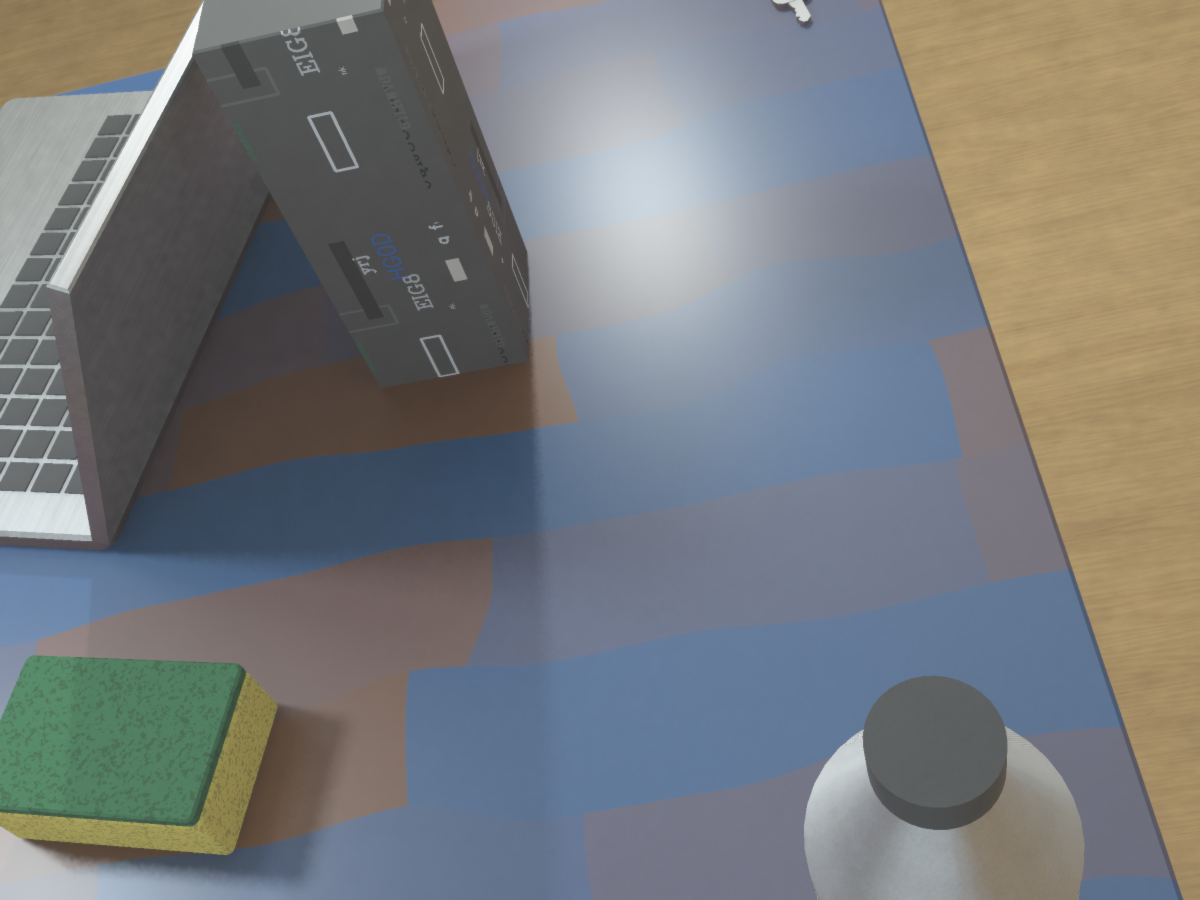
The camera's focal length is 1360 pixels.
Given the bottle near 941,806 and the box near 377,175, the farther one from the lens is the box.
Given the sponge near 132,752 and the surface at 95,81, the farther one from the lens is the surface at 95,81.
Given the laptop near 109,289 and the surface at 131,107, the farther one from the lens is the surface at 131,107.
Given the surface at 83,423 and the surface at 758,143, the farther one from the lens is the surface at 758,143.
Given the surface at 1092,231 and the surface at 46,172, the farther one from the lens is the surface at 1092,231.
